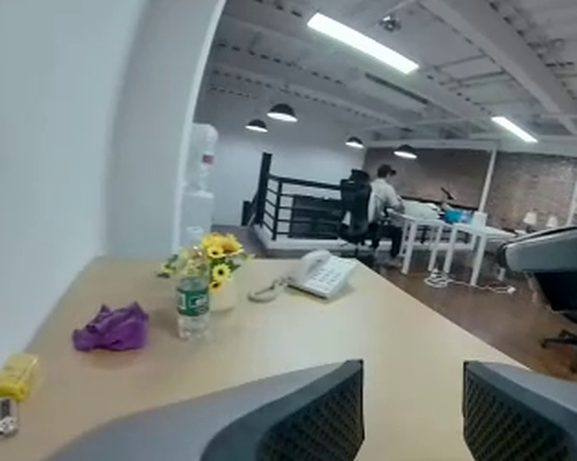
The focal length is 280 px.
Which one is less deep in the scene, the spot at pixel (319, 57) or the spot at pixel (279, 315)?
(A) the spot at pixel (279, 315)
(B) the spot at pixel (319, 57)
A
From the camera, how far is the spot at pixel (436, 355)?
(A) 1.7 ft
(B) 0.8 ft
A
Need the farther of the spot at pixel (295, 57) and the spot at pixel (391, 149) from the camera.
(A) the spot at pixel (295, 57)
(B) the spot at pixel (391, 149)
B
From the spot at pixel (295, 57), how far is the spot at pixel (391, 149)?
(A) 6.0 ft
(B) 4.3 ft
(C) 8.5 ft
(D) 3.0 ft
C
